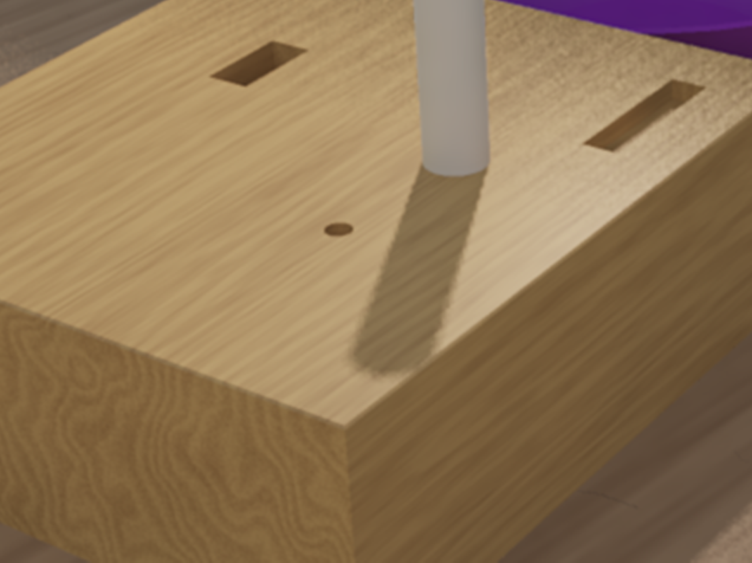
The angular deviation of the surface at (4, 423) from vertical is 0 degrees.
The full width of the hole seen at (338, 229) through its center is 6mm.
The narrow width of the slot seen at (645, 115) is 8mm.
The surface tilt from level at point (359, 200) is 0 degrees.
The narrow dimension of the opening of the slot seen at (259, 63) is 11mm.
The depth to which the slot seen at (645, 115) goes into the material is 5mm.
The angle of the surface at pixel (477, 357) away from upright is 0 degrees.
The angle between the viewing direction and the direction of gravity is 60 degrees.
